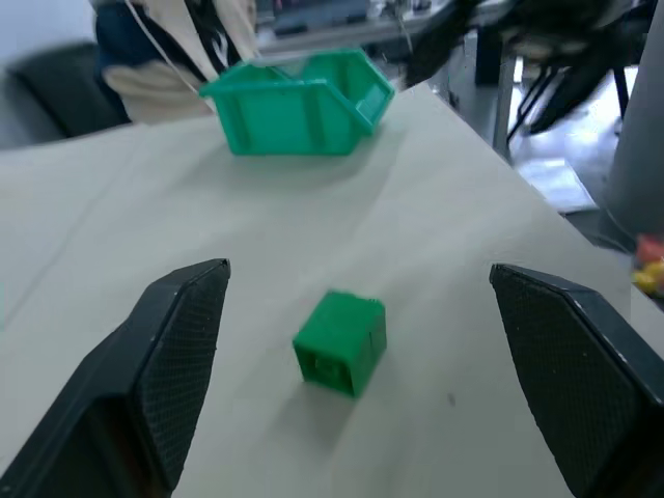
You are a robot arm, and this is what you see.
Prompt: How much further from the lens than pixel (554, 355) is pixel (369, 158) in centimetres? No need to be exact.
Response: 36 cm

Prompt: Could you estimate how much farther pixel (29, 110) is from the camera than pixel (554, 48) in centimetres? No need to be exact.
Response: 58 cm

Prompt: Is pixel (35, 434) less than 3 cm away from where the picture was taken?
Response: nope

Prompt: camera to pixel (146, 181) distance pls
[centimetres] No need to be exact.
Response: 48 cm

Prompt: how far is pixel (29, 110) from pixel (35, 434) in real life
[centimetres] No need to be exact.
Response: 100 cm

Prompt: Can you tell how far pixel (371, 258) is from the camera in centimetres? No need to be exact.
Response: 29 cm

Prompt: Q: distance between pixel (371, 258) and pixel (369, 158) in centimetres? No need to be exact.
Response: 18 cm

